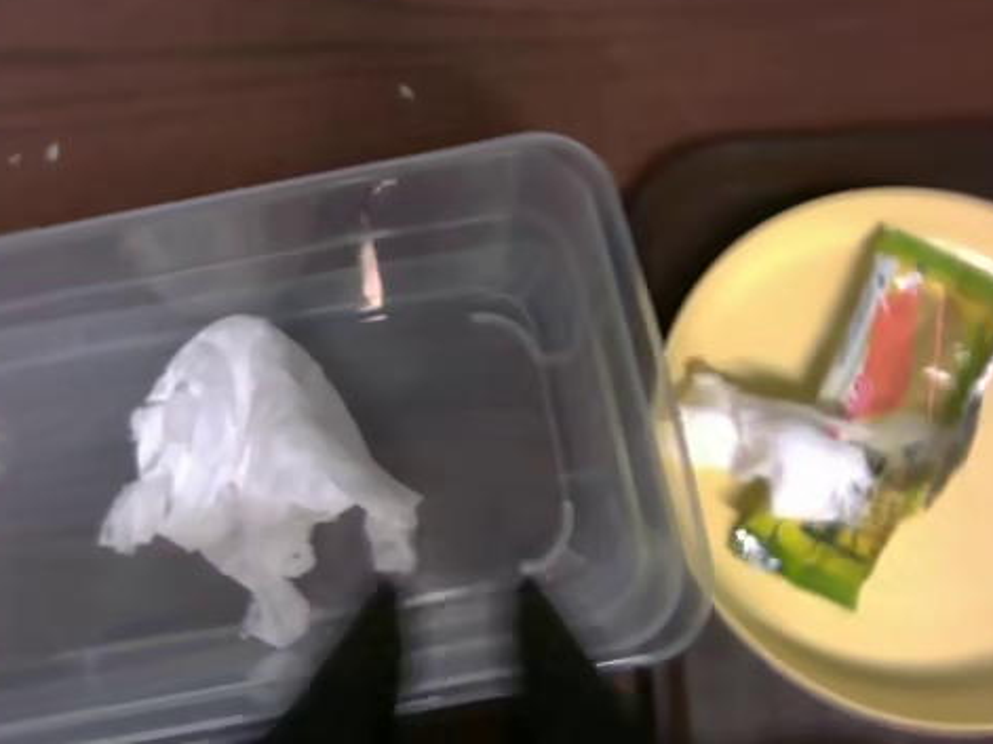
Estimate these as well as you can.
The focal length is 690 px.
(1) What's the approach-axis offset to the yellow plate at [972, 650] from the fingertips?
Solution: Around 9.8 centimeters forward.
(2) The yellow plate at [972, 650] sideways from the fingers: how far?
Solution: Roughly 18.3 centimeters right for the yellow plate at [972, 650].
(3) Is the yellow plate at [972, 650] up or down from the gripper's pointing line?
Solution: To aim directly at the yellow plate at [972, 650], the end effector must shift, in its own frame, down.
